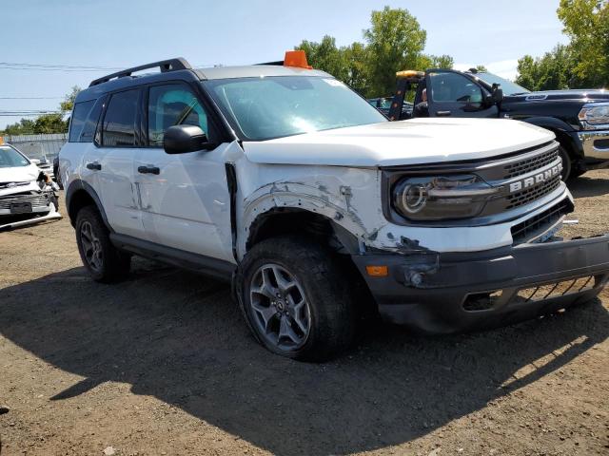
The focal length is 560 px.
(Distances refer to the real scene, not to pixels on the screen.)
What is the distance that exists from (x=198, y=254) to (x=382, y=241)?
1.79m

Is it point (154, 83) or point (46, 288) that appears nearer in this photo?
point (154, 83)

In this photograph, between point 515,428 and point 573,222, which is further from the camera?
point 573,222

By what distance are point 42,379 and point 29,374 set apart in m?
0.15

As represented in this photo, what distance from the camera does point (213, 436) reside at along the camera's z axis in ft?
9.12

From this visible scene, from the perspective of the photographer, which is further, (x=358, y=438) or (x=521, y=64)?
(x=521, y=64)

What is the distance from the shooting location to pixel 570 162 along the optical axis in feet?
25.2

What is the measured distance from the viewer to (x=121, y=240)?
5168 millimetres

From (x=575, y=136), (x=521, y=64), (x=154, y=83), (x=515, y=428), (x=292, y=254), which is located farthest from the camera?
(x=521, y=64)

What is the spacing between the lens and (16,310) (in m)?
5.23

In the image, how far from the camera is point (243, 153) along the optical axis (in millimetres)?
3586

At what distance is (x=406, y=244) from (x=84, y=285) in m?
4.15

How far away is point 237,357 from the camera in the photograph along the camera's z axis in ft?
11.9

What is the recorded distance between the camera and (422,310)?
114 inches

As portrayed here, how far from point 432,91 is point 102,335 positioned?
6037 mm

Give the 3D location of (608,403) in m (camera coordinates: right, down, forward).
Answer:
(1.48, 0.85, 2.74)

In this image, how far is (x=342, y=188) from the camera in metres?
3.04

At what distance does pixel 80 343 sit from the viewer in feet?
13.8

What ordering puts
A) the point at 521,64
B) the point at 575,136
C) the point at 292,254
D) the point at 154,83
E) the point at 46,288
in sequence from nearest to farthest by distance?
the point at 292,254, the point at 154,83, the point at 46,288, the point at 575,136, the point at 521,64

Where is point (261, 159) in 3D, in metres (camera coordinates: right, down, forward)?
(-0.26, -0.42, 3.45)

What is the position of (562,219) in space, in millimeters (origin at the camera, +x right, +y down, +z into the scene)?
(1655, -52, 3615)

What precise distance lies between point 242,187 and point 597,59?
1074 inches

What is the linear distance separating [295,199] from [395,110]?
6.05 m
